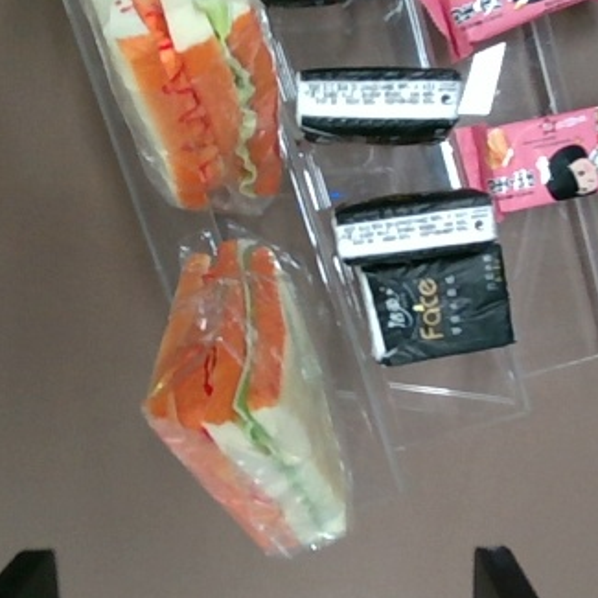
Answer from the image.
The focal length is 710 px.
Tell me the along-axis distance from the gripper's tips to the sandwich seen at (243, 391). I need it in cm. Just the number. 8
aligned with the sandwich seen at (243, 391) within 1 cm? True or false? false
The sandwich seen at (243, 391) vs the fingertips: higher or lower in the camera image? higher
